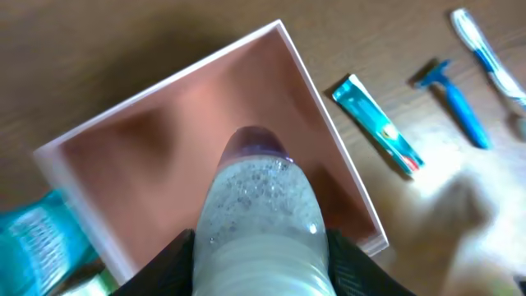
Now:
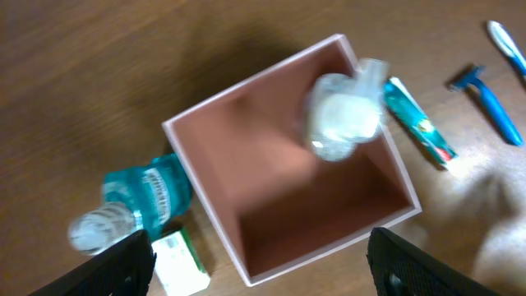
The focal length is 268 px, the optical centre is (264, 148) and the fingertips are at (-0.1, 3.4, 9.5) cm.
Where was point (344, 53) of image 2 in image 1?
[288, 44]
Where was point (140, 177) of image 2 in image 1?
[6, 231]
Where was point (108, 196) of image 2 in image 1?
out of view
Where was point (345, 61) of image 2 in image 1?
[290, 55]
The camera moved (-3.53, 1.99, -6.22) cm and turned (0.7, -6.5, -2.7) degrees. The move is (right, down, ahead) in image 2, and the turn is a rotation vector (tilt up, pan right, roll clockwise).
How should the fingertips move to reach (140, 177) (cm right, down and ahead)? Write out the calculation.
In image 1: (6, 231)
Lens distortion: small
Corrected for the turn = (6, 231) rotated by (-0.7, 6.5, 2.7) degrees = (55, 216)
Disparity in x = 55 - 140 = -85 px
Pixels from centre = 55 - 264 = -209 px
Depth = (focal length * move right - pixels from centre * move ahead) / disparity = (268 * (-3.53) - (-209) * (-6.22)) / (-85) = (-946.04 - 1299.98) / (-85) = -2246.02 / (-85) = 26.4 cm
Right of the camera ~ -12.4 cm
Down from the camera ~ 2.8 cm
From the fingertips = (right, down, depth) - fingertips = (-12.4, 2.8, 26.4) - (-0.1, 3.4, 9.5) = (-12.3, -0.6, 16.9) cm
Would the fingertips close on that exact spot? no
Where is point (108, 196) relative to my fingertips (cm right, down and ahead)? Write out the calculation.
In image 1: out of view, so can't triangulate
Depth ~ 23.0 cm
Right of the camera ~ -13.6 cm
Down from the camera ~ 4.2 cm
From the fingertips = (right, down, depth) - fingertips = (-13.6, 4.2, 23.0) - (-0.1, 3.4, 9.5) = (-13.5, 0.8, 13.5) cm
Would the fingertips close on that exact spot? no
